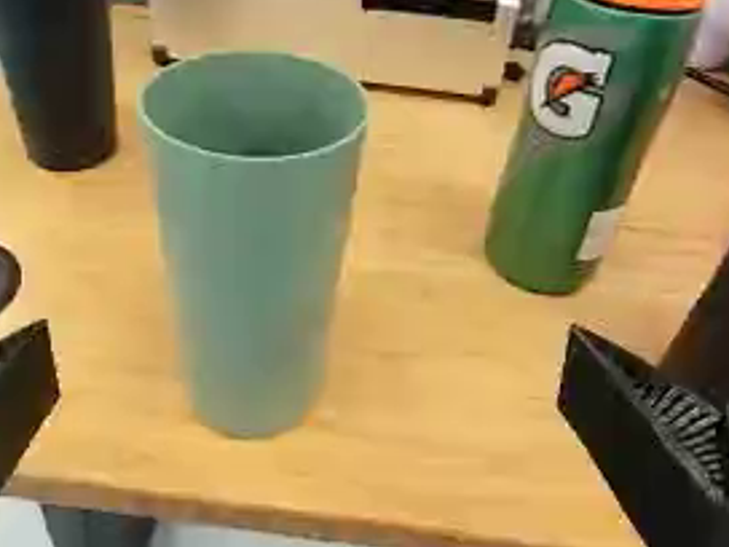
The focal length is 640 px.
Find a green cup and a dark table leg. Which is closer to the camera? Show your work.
Green cup: at (253, 135), depth ≈ 29.8 cm
Dark table leg: at (100, 545), depth ≈ 74.7 cm
Comparison: 29.8 < 74.7
Answer: green cup
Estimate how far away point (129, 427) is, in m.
0.310
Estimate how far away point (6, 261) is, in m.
0.396
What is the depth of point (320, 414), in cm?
32.3
